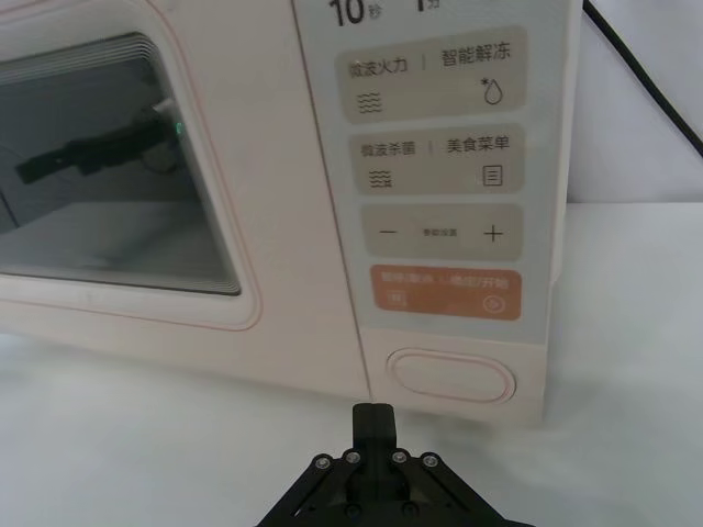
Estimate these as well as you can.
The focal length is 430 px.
<question>Could you estimate how far the point at (494, 340) is from the camera?</question>
<answer>17.6 cm</answer>
<question>The point at (398, 401) vs the orange key @ (444, 293), which is nearer the lens?</question>
<answer>the orange key @ (444, 293)</answer>
<question>Could you figure out which of the point at (116, 466) and the button @ (450, 374) is farther away?</question>
<answer>the point at (116, 466)</answer>
<question>the point at (158, 232) or the point at (101, 34) nearer to camera</question>
<answer>the point at (101, 34)</answer>
<question>Find the real distance, not the image one, between the button @ (450, 374) and the orange key @ (444, 293).</question>
<answer>4.4 cm</answer>
<question>Which one is more in the foreground, the point at (614, 32) or the point at (32, 479)?</question>
<answer>the point at (32, 479)</answer>
<question>How far are the point at (614, 32) and the point at (116, 466) from each other?</question>
<answer>46.6 cm</answer>
